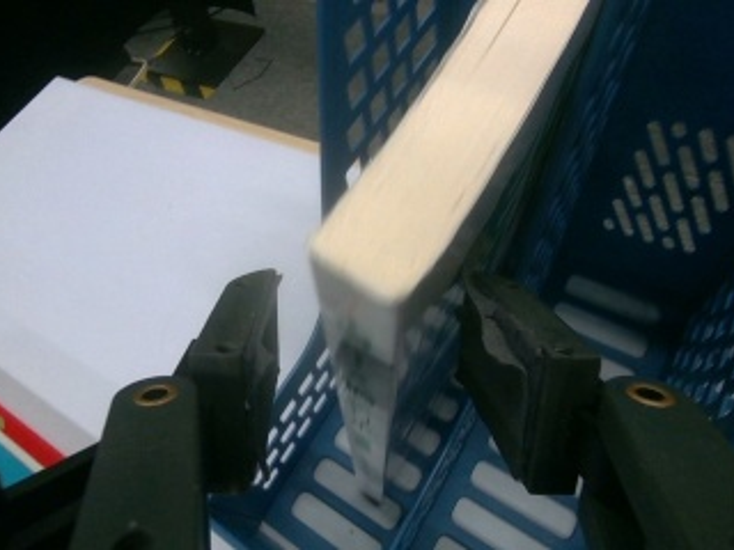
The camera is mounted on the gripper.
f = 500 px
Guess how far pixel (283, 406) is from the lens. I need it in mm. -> 256 mm.
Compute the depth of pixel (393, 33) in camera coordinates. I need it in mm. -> 200 mm.
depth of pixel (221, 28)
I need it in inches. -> 65.1 in.
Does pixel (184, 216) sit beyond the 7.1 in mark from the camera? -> Yes.
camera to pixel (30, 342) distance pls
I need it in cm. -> 38.6 cm.
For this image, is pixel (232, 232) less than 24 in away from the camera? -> Yes.
